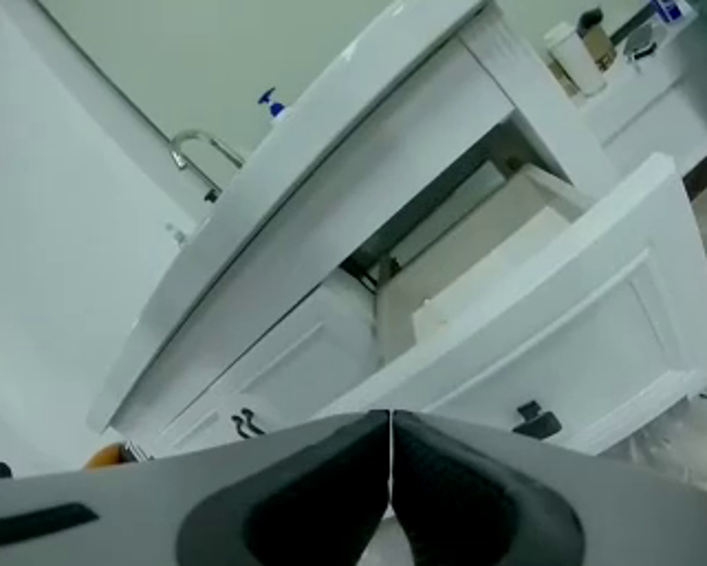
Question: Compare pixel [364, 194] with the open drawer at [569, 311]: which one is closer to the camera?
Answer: open drawer at [569, 311]

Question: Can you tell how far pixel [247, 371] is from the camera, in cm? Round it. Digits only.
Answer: 48

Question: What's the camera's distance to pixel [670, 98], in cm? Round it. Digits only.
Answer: 53

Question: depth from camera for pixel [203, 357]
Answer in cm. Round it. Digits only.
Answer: 48

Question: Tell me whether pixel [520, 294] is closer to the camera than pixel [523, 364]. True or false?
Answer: True

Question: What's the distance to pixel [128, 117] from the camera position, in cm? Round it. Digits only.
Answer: 89

